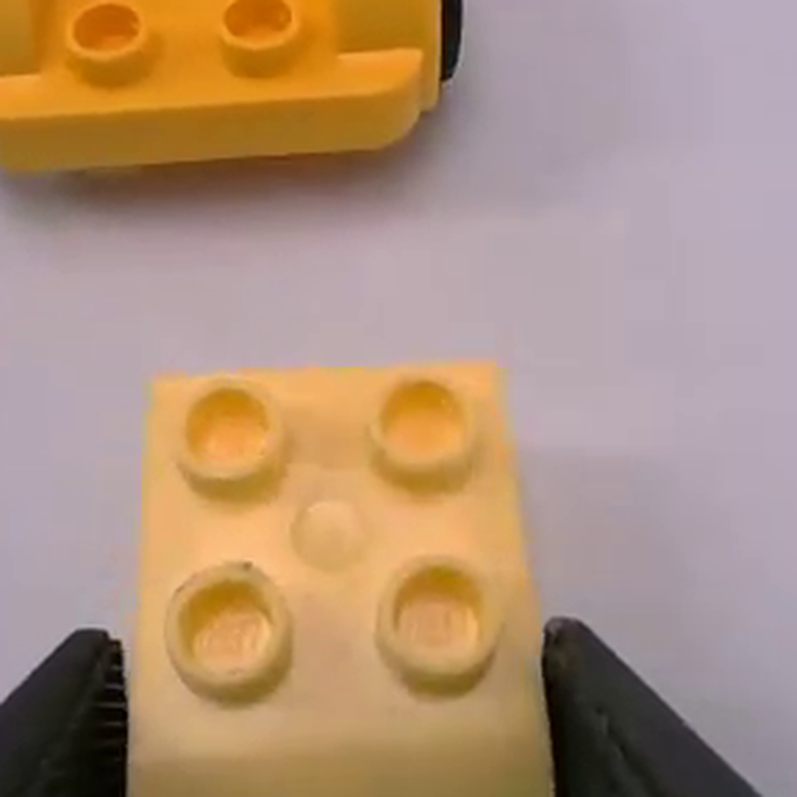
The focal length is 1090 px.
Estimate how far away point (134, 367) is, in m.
0.121
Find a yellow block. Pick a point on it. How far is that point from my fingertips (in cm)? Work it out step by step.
Where the fingertips would meet: pixel (330, 689), depth ≈ 9.5 cm
Yellow block: pixel (340, 778), depth ≈ 8.4 cm
Ahead = object depth - fingertip depth = 8.4 - 9.5 = -1.1 cm
Right of the fingertips ≈ 0.1 cm
Down from the fingertips ≈ 0.3 cm
Straight-line distance = √(ahead² + right² + down²) = √((-1.1)² + 0.1² + 0.3²) = 1.1 cm
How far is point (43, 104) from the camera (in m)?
0.116
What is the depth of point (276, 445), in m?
0.094
